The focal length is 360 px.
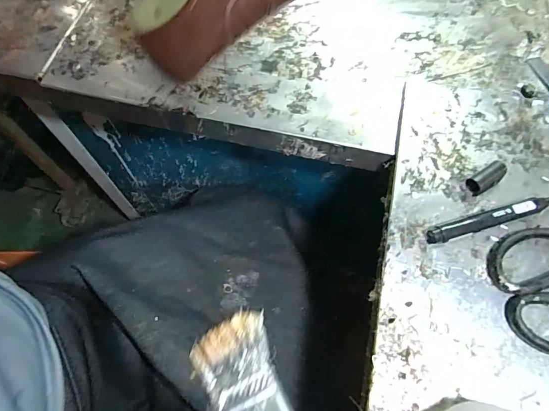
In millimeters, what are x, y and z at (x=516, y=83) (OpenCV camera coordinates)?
(270, -137, 430)

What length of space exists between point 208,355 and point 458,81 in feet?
1.404

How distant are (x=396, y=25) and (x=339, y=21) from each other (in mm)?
70

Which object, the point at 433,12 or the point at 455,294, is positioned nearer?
the point at 455,294

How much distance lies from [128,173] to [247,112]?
1.435 feet

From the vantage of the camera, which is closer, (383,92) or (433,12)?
(383,92)

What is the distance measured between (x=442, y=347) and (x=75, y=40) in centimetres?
53.3

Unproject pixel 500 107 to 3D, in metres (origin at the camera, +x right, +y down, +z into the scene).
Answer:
(0.240, -0.106, 0.409)

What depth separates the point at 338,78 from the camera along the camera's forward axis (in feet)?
1.412

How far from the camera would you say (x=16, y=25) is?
1.507 feet

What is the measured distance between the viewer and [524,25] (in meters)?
0.473

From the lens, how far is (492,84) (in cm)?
42.9

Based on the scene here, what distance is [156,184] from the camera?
0.763 metres

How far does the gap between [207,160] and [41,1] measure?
0.320 metres

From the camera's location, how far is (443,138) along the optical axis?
15.45 inches

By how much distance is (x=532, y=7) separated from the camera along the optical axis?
48.6cm

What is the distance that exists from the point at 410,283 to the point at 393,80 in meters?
0.236

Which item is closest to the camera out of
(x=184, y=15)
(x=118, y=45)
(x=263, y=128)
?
(x=184, y=15)

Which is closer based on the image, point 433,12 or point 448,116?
point 448,116

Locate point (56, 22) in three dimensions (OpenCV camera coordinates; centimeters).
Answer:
(-28.8, -24.3, 46.2)

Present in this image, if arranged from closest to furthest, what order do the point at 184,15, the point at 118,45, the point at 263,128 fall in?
the point at 184,15
the point at 263,128
the point at 118,45

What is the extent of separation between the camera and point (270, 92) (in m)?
0.420

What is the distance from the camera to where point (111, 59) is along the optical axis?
0.436 meters
